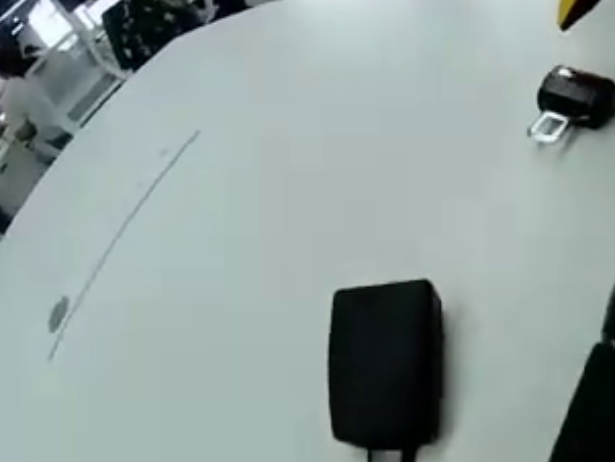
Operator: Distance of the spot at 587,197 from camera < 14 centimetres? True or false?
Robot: False
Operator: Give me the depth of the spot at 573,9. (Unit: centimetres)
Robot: About 23.7 centimetres.
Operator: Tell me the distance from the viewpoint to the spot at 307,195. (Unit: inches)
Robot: Estimated at 12.7 inches.
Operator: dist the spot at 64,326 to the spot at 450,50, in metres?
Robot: roughly 0.465 metres
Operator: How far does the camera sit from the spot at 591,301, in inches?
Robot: I'd say 7.2 inches.
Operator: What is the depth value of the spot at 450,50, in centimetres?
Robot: Depth: 38.9 centimetres.
